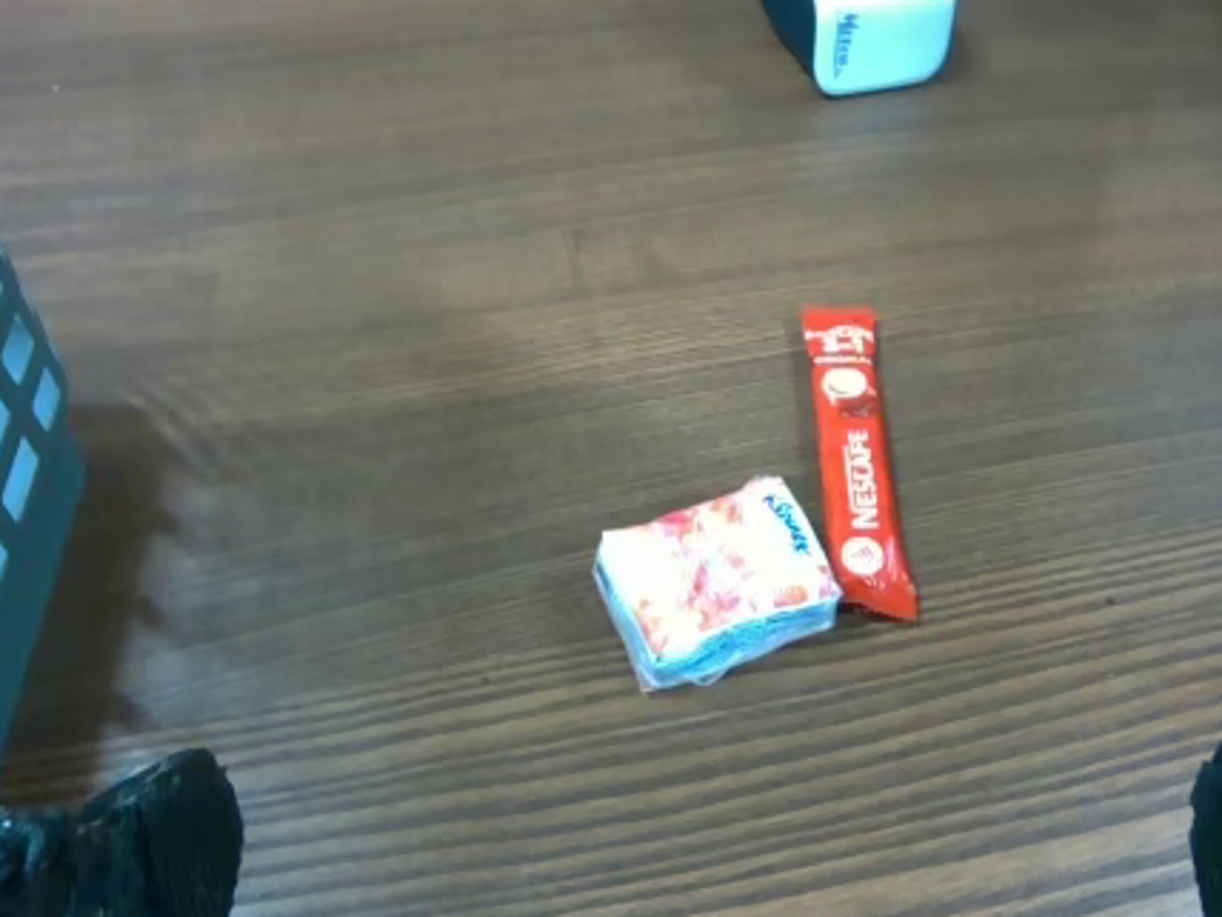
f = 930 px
**Grasp planning: width of the package at x=712, y=578, in mm? Answer in JSON.**
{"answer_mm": 71}

**what is distance between the red-and-white packet at x=840, y=327 and the package at x=712, y=578
(in mm) Answer in JSON.**
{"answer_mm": 152}

**Who's closer to the camera, the package at x=712, y=578 or the red-and-white packet? Answer in JSON.**
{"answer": "package"}

